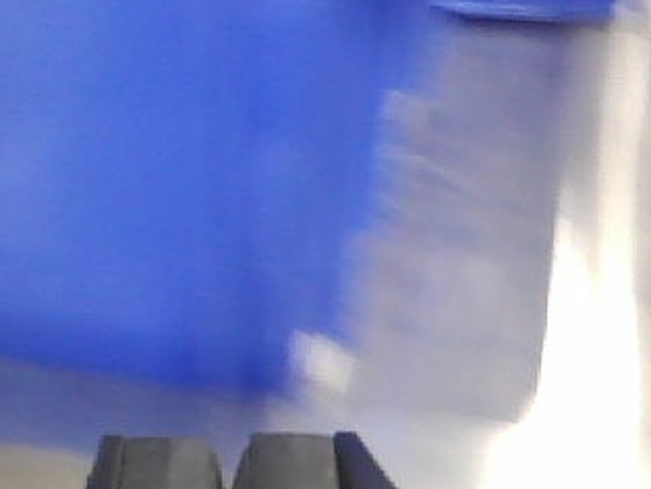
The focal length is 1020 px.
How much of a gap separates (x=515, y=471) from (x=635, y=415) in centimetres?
5.1

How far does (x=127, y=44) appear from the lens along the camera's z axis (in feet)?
0.818

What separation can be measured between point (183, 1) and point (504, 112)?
0.283m

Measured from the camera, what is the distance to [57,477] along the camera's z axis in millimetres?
272

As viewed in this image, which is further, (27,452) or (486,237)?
(486,237)

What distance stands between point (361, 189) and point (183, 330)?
65mm

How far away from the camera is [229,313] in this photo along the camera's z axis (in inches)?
11.30

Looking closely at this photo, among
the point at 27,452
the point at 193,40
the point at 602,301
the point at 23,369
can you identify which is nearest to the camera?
the point at 193,40

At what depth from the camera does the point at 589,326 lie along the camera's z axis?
34.5 centimetres

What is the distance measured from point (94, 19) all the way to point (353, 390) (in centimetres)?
13.2

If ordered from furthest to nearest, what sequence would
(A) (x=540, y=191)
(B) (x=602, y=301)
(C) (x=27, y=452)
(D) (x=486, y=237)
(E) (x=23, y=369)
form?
(A) (x=540, y=191)
(D) (x=486, y=237)
(B) (x=602, y=301)
(E) (x=23, y=369)
(C) (x=27, y=452)

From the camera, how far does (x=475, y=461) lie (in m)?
0.275

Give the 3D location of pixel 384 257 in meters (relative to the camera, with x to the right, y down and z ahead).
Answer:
(0.021, 0.005, 0.377)

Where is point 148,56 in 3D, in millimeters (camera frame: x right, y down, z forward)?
(-44, -46, 251)

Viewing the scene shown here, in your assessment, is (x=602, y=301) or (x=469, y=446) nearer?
(x=469, y=446)

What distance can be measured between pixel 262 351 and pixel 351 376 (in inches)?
1.38

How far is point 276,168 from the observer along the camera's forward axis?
0.261m

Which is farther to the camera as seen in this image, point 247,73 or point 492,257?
point 492,257

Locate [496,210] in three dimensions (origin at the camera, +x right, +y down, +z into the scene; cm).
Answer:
(6.7, -1.4, 41.4)

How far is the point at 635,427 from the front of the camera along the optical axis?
29.9 centimetres

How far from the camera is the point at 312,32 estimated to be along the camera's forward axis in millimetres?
241

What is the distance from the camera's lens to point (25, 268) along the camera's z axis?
11.44 inches

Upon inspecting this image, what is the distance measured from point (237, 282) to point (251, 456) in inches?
6.92
